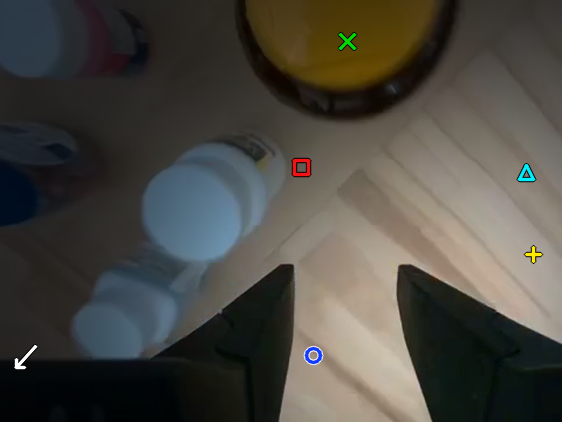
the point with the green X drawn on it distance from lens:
0.087 metres
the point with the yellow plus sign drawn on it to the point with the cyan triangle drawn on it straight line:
0.066 metres
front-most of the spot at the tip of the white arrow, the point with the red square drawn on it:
the spot at the tip of the white arrow
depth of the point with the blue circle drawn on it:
0.342 metres
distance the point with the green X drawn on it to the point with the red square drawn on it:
0.154 metres
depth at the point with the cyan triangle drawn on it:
0.255 metres
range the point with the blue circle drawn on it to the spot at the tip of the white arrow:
0.331 metres
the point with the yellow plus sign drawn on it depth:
0.274 metres
